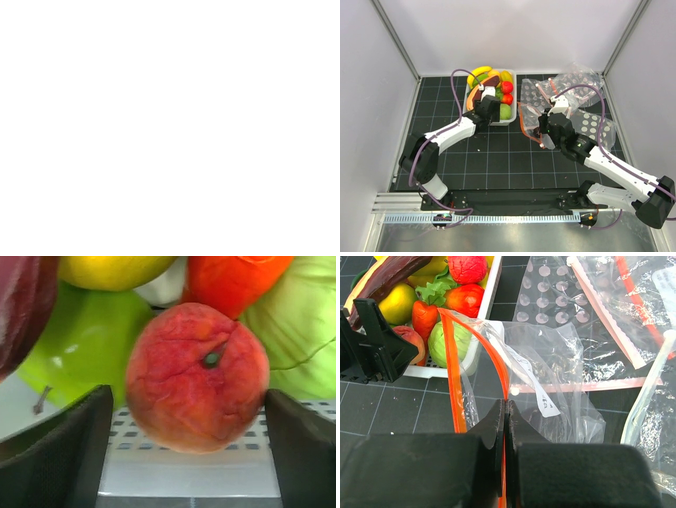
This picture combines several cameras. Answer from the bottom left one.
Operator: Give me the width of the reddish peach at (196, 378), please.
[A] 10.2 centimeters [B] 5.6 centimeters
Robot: [B]
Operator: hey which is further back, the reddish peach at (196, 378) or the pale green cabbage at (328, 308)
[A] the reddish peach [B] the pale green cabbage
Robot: [B]
